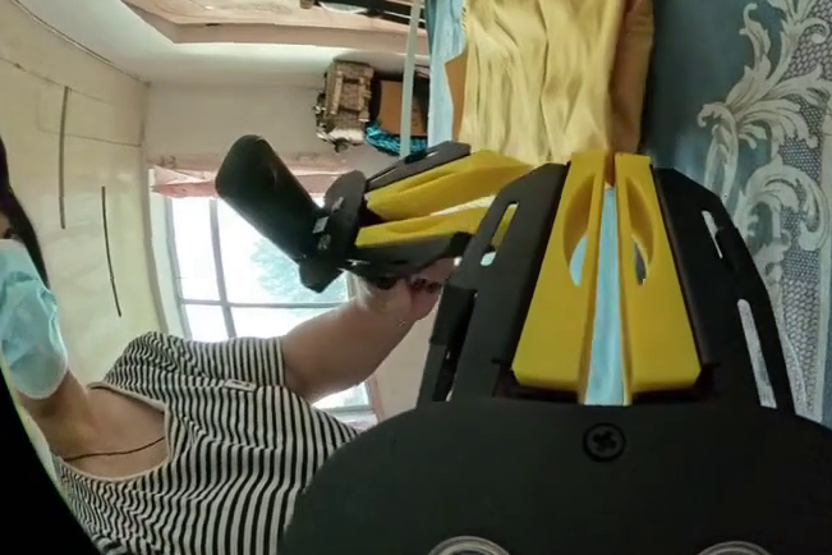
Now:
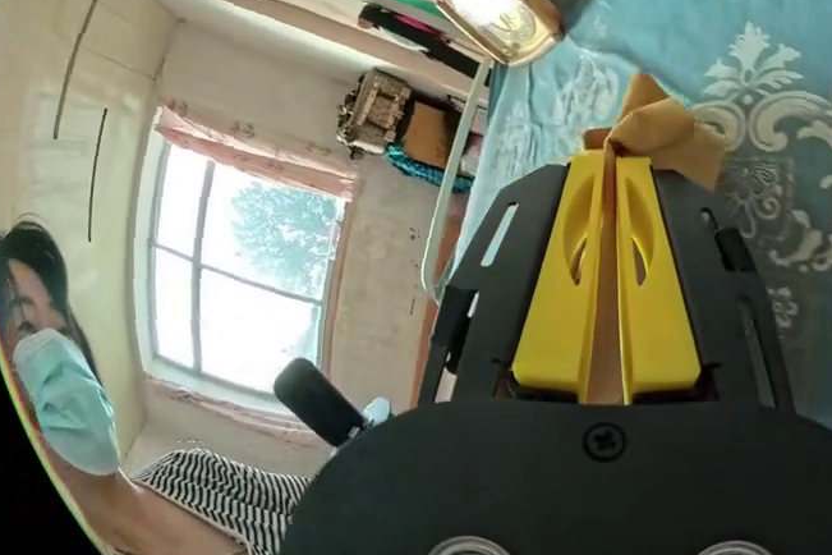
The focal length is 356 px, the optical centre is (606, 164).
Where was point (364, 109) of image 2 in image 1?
[335, 98]
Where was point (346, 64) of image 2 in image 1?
[309, 66]
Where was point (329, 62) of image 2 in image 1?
[293, 71]
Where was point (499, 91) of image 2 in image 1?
[433, 22]
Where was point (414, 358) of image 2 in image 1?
hidden
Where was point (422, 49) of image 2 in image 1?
[362, 11]
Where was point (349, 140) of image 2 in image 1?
[328, 132]
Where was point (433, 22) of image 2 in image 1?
out of view
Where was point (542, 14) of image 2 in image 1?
out of view
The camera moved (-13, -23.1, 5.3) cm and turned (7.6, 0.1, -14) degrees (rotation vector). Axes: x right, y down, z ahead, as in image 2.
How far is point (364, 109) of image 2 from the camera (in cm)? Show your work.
Match in image 1: (335, 98)
Lens distortion: too large to triangulate
Depth by eye ≈ 181.4 cm
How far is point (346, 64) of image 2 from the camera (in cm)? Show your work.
Match in image 1: (309, 66)
Lens distortion: too large to triangulate
Depth by eye ≈ 202.1 cm
